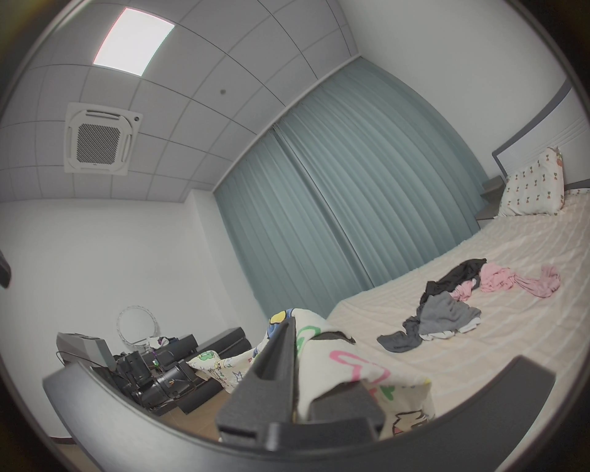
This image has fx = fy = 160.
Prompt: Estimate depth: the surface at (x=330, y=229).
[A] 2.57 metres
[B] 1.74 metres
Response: B

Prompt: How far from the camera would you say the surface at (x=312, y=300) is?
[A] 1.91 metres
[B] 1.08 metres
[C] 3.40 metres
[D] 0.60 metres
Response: A

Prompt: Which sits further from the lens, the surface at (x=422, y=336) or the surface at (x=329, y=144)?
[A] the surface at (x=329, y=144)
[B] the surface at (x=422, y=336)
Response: A

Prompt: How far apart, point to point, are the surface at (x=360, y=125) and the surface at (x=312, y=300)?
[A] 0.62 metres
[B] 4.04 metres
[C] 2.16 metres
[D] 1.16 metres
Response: C

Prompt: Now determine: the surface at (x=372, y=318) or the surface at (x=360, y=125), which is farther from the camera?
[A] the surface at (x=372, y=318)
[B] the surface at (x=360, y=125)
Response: B

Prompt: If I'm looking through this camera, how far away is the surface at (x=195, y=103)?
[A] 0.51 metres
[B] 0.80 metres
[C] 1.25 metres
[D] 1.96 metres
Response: C

